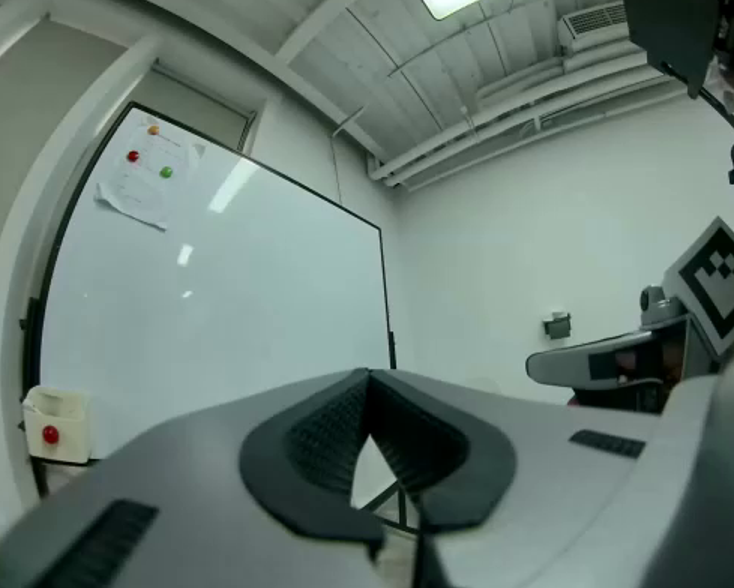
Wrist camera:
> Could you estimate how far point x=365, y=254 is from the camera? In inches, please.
43.4 inches
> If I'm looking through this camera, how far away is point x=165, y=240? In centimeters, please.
44.5 centimeters
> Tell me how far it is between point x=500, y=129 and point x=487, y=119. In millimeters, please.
204 millimeters
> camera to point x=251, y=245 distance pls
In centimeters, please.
63.9 centimeters
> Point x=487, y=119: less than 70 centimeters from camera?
no
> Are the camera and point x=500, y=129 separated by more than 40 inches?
yes
